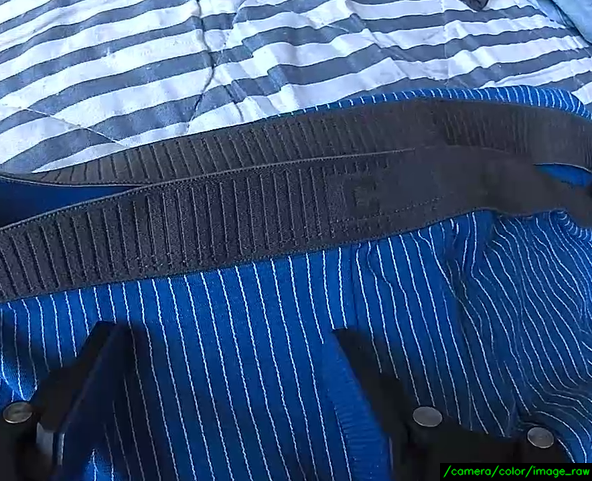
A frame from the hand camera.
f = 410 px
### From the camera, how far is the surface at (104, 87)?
0.138 metres

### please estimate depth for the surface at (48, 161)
0.124 metres

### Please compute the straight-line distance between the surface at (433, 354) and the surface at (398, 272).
0.028 metres

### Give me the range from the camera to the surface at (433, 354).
0.120 metres

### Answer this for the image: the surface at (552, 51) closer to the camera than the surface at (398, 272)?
no

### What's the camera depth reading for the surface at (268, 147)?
0.126 metres

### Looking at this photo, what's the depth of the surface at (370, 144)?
0.135 metres

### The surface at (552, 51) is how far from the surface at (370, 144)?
0.202 metres

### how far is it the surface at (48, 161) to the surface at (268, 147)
0.078 metres

